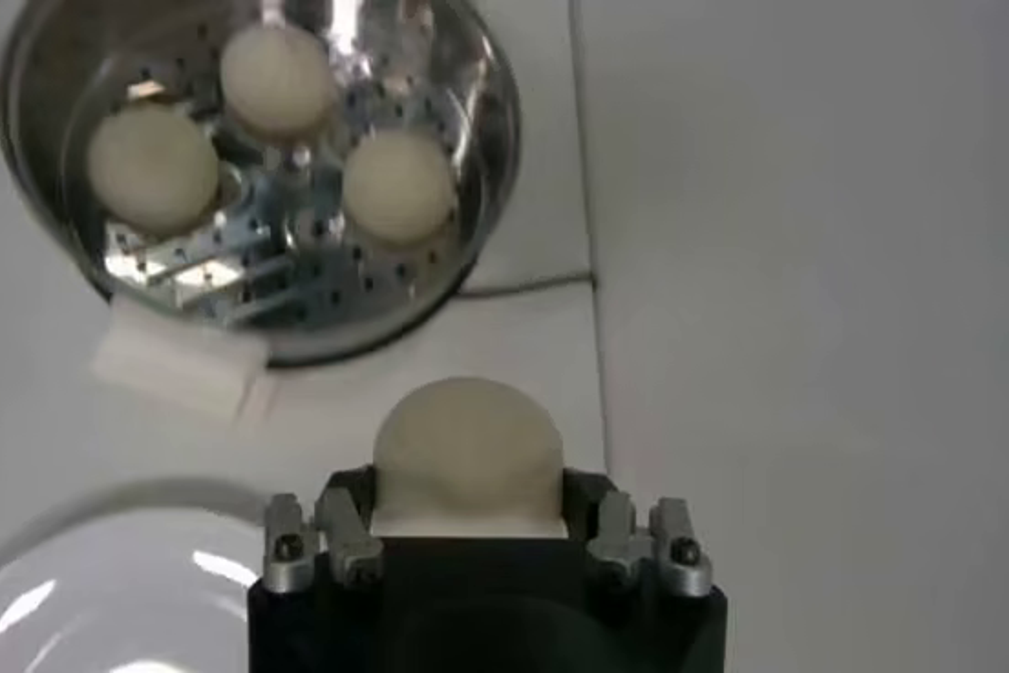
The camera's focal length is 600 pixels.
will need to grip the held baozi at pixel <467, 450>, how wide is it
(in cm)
7.0
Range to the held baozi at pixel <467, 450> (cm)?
22.2
